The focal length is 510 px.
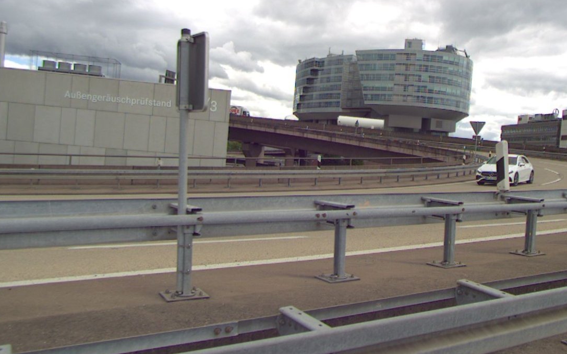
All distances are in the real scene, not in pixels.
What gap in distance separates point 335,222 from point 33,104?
66.5m

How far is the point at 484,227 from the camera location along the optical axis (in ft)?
27.1

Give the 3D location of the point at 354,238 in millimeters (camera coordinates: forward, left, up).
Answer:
(6820, -954, -787)

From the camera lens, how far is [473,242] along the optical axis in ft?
20.1

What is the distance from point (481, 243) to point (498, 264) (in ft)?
3.92

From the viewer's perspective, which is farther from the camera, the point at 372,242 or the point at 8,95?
the point at 8,95

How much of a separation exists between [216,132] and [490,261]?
61.6 metres

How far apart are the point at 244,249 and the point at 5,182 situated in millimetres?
13743

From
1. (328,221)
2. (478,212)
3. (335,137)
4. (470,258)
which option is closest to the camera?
(328,221)

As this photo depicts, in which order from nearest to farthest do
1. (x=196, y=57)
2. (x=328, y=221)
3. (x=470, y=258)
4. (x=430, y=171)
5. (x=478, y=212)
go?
(x=196, y=57) < (x=328, y=221) < (x=470, y=258) < (x=478, y=212) < (x=430, y=171)

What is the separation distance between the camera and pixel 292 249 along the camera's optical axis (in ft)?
19.7

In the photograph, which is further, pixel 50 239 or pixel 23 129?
pixel 23 129

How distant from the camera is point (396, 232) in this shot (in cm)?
755

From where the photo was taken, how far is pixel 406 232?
742cm

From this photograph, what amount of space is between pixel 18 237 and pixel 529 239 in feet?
16.6

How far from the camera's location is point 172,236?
3578 millimetres

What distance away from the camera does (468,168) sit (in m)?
32.9

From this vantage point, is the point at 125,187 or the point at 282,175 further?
the point at 282,175

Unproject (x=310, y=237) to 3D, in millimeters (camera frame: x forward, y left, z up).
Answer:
(6861, -362, -782)

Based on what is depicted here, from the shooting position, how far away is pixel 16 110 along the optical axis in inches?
2458

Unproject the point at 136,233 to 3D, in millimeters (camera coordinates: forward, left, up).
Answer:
(3857, 1086, -398)

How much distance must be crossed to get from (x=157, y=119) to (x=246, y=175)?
46.3 m

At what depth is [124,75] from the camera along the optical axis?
63.7m
